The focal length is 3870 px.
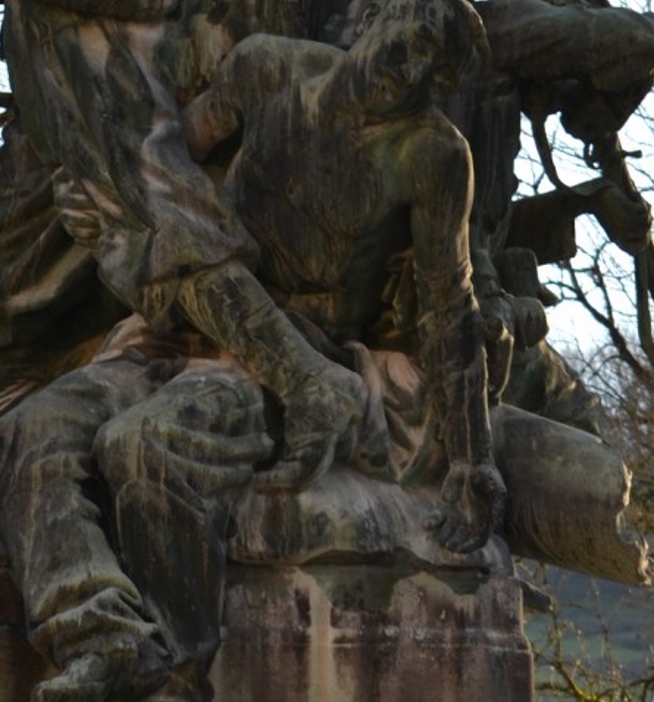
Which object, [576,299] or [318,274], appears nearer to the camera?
[318,274]

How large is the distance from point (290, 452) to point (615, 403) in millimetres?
19454

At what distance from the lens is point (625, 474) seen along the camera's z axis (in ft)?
28.6

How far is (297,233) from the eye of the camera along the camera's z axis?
332 inches

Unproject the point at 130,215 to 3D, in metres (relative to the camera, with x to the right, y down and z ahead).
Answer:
(-0.43, -0.30, 8.53)

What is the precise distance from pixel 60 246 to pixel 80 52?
0.68 m

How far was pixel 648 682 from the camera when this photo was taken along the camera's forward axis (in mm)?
23809

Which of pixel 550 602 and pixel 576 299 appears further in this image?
pixel 576 299

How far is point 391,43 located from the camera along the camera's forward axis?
8145 mm

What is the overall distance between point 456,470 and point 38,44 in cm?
136

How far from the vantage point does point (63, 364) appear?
9421 mm

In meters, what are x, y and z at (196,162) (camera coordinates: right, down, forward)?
(-0.29, -0.42, 8.69)

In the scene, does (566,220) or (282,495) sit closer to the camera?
(282,495)

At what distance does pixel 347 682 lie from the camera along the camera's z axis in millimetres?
8033

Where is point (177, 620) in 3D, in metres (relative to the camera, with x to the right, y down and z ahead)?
(-0.30, 0.54, 7.81)

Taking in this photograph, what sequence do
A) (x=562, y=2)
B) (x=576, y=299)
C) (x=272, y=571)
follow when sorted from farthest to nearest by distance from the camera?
(x=576, y=299), (x=562, y=2), (x=272, y=571)

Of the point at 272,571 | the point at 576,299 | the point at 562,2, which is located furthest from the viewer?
the point at 576,299

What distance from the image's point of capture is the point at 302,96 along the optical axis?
8332 mm

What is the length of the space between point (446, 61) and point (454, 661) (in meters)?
1.27

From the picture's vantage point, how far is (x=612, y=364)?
28.6m

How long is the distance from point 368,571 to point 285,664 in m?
0.30

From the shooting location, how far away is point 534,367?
9595mm

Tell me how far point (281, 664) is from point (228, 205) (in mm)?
1077
